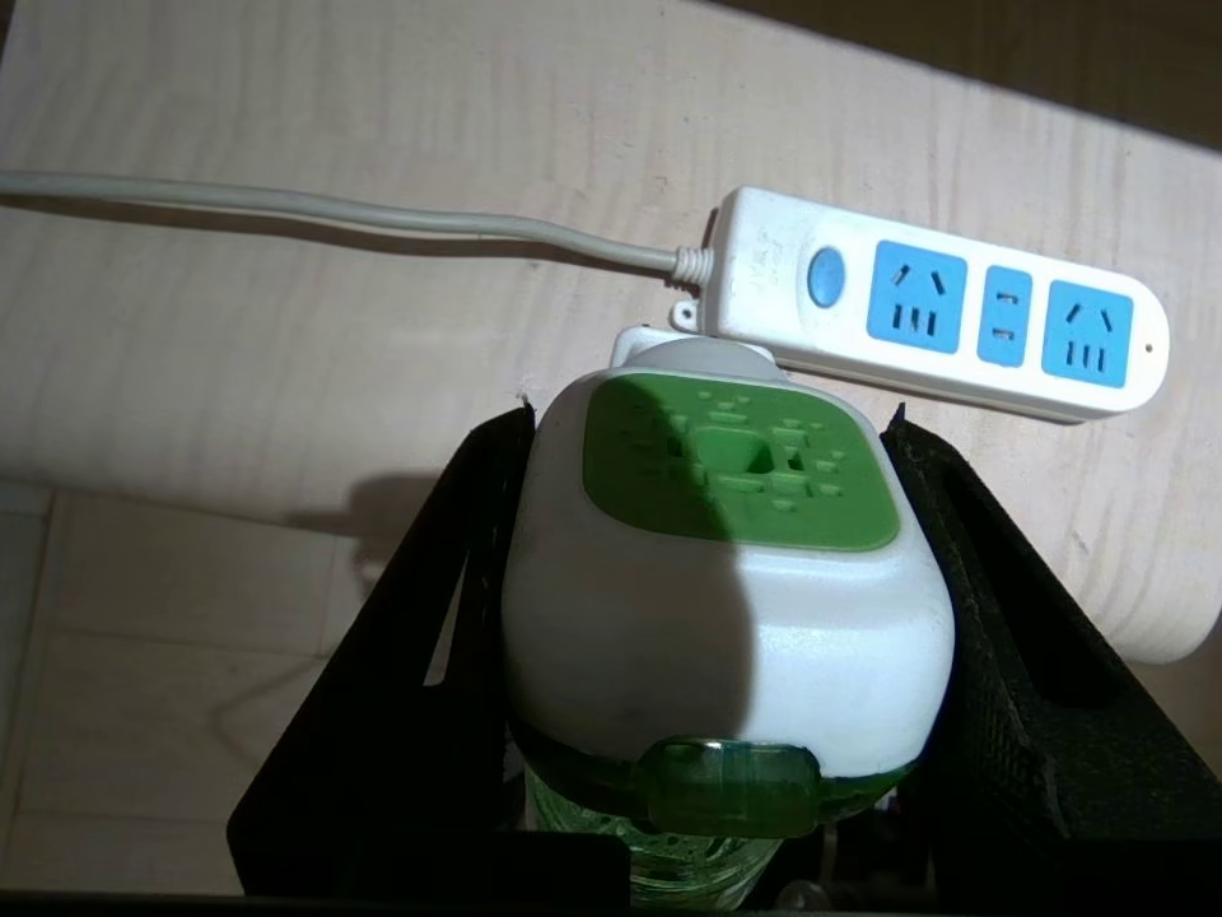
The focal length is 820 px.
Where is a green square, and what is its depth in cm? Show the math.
Position in the image: (722, 460)
Edge pixels: (585, 446), (883, 478)
Size in the image = √((883 - 585)² + (478 - 446)²) = 300 px
Real size ≈ 3.3 cm
Distance from the camera = focal length × real size / size in the image = 820 × 3.3 / 300 = 9.0 cm
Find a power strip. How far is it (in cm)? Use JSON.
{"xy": [1006, 297], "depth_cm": 29.0}
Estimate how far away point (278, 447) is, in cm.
27.4
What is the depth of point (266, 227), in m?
0.270
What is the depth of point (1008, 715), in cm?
7.1
